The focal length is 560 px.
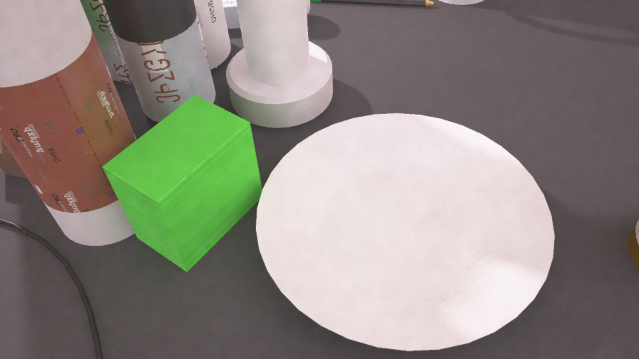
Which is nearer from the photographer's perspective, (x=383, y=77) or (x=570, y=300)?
(x=570, y=300)

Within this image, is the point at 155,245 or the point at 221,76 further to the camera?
the point at 221,76

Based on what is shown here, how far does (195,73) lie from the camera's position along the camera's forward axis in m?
0.416

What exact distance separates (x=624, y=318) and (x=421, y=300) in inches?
5.09

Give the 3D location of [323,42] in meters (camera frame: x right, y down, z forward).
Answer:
(0.004, -0.140, 0.569)

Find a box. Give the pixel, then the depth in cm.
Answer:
(187, 180), 35.0 cm

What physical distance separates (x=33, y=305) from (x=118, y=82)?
0.238 metres

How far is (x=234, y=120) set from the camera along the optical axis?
1.242 ft

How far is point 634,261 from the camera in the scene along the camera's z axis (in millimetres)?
383

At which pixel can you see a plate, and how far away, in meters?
[405, 231], 0.405 meters

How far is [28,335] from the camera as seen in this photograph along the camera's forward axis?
0.368 m

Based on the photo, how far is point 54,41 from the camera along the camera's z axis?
297 millimetres

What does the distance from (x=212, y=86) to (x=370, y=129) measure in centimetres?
13.2

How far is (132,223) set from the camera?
1.307 ft

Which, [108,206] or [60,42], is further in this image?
[108,206]

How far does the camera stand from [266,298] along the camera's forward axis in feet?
1.242

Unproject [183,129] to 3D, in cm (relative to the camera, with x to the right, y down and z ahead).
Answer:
(-9.1, -3.4, 37.5)

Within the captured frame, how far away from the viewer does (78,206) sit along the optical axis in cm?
37.8

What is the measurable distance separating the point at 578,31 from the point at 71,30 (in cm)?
47.7
